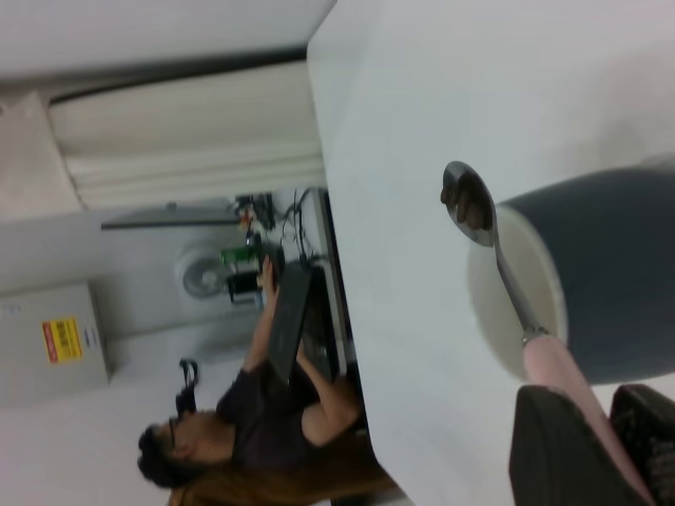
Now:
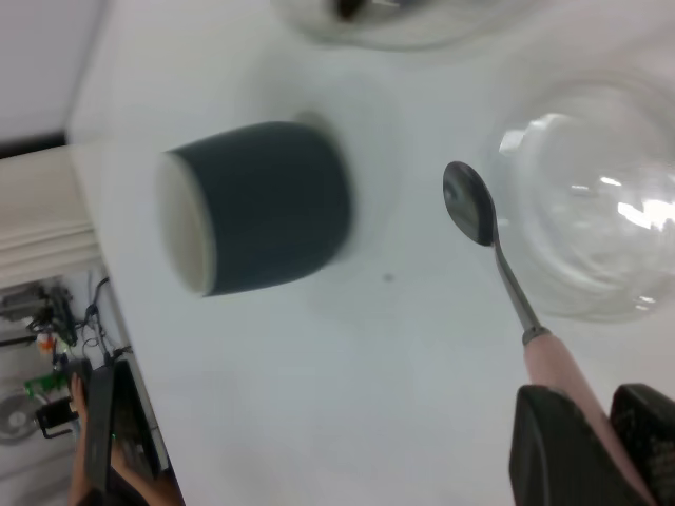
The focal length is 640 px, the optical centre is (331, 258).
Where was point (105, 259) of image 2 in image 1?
[327, 184]
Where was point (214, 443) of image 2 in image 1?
[422, 416]
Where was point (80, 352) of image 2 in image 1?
[277, 242]
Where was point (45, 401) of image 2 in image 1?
[235, 269]
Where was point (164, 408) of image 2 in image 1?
[366, 350]
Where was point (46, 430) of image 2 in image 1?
[233, 295]
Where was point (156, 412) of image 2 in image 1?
[356, 348]
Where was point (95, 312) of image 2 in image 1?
[298, 212]
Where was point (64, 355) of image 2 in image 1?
[258, 234]
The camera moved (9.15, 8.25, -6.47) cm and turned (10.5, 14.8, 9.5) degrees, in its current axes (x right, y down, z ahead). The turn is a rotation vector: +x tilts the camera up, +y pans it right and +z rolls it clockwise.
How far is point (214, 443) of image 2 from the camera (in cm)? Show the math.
Same point in image 1: (422, 416)
Lens distortion: small
Corrected for the turn = (422, 416) rotated by (-10.5, -14.8, -9.5) degrees = (293, 541)
Parallax in y = 541 − 443 = 98 px
Pixels from centre = 541 − 258 = 283 px
Depth = (focal length × move down − pixels from centre × move ahead) / parallax = (640 × 8.25 − 283 × (-6.47)) / 98 = (5280 − (-1831.01)) / 98 = 7111.01 / 98 = 72.6 cm
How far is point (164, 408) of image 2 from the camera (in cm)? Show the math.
Same point in image 1: (366, 350)
Lens distortion: small
Corrected for the turn = (366, 350) rotated by (-10.5, -14.8, -9.5) degrees = (223, 484)
Parallax in y = 484 − 408 = 76 px
Pixels from centre = 484 − 258 = 226 px
Depth = (focal length × move down − pixels from centre × move ahead) / parallax = (640 × 8.25 − 226 × (-6.47)) / 76 = (5280 − (-1462.22)) / 76 = 6742.22 / 76 = 88.7 cm
